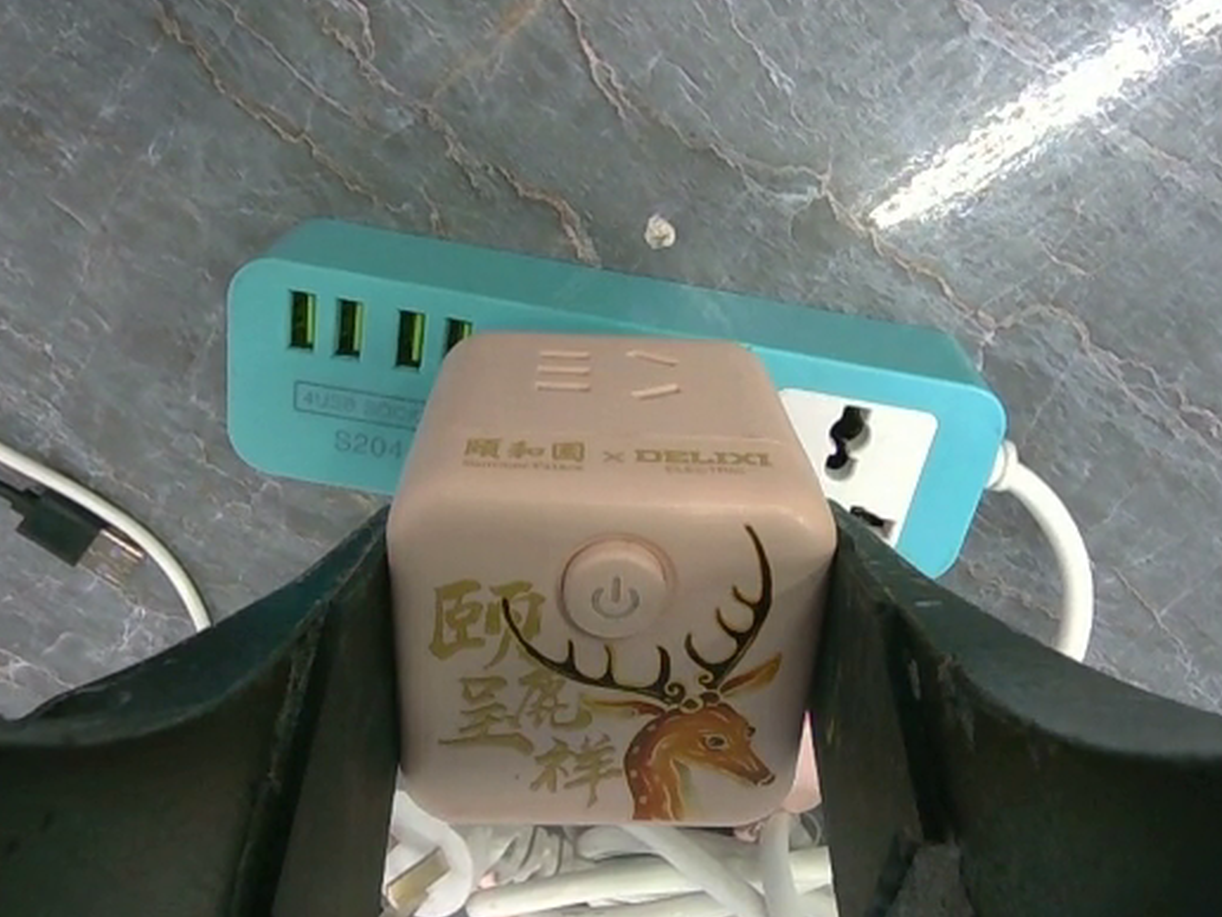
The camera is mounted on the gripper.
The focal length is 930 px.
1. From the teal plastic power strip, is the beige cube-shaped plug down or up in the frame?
Down
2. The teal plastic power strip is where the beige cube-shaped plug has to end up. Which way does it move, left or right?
Left
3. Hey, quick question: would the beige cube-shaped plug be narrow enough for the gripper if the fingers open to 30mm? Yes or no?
No
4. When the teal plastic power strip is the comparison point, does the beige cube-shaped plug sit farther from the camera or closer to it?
Closer
